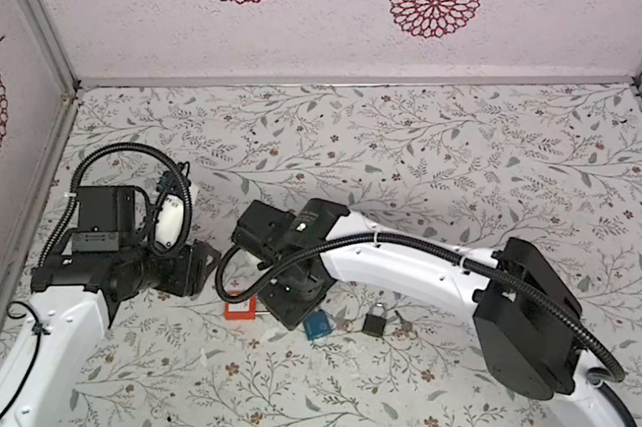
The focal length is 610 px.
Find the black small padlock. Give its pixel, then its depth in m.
(376, 326), 0.915 m
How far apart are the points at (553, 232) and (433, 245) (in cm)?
51.6
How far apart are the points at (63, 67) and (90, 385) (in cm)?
63.6
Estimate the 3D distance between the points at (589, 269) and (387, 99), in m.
0.481
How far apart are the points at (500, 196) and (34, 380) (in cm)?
79.9
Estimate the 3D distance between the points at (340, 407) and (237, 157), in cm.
47.3
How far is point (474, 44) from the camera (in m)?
1.227
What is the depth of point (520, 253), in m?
0.556
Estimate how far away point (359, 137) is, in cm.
114.9
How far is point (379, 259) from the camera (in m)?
0.604
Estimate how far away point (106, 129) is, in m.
1.161
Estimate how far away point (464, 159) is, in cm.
111.9
